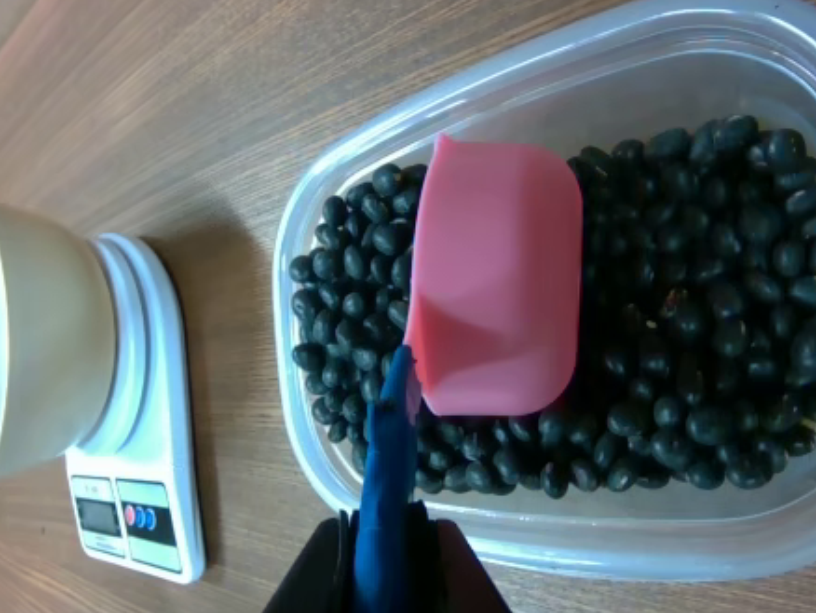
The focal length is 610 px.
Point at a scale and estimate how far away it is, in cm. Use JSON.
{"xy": [129, 463], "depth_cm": 37.5}
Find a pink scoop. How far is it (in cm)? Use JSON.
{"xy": [498, 237], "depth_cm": 13.4}
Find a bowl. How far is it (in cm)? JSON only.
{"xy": [677, 60], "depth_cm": 12.4}
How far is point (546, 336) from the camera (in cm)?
13.6
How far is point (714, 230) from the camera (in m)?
0.149
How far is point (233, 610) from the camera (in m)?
0.343
